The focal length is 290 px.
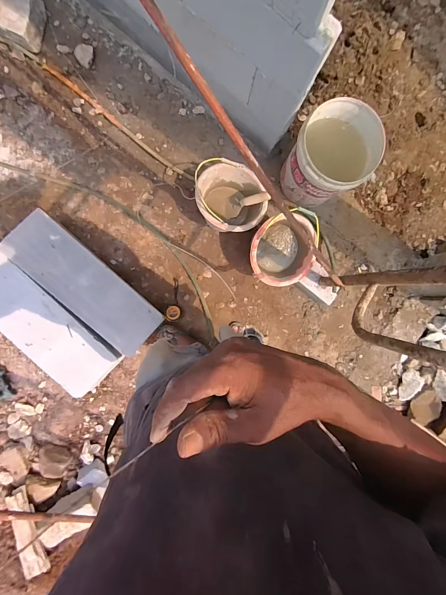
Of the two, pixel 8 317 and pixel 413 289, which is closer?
pixel 8 317

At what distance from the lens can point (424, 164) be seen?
5.105ft

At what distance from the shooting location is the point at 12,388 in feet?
4.096

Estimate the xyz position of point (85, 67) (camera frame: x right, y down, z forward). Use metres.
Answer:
(-0.664, -1.110, 1.410)

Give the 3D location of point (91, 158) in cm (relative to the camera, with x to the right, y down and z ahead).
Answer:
(-60.6, -64.1, 134.6)

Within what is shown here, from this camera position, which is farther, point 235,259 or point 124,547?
point 235,259

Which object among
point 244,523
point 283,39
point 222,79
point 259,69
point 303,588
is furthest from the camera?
point 222,79

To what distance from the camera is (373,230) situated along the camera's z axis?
59.77 inches

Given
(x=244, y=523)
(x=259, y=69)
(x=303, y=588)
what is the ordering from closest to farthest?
1. (x=303, y=588)
2. (x=244, y=523)
3. (x=259, y=69)

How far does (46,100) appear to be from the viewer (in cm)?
137.9

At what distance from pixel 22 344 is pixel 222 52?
1.298 metres

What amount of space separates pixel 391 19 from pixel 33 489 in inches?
110.66

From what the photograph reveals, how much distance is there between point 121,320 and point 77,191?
645 mm

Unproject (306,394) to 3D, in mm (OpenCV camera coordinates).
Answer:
(62, 72, 216)

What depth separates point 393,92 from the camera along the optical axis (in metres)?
1.555

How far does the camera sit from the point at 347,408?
23.1cm

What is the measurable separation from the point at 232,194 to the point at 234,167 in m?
0.116

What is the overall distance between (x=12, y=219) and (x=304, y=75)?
1.286 meters

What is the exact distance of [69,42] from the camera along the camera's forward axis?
1414 millimetres

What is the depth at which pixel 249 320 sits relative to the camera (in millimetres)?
1418

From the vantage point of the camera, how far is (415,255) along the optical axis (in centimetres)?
152.4

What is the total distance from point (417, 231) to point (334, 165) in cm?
66.1
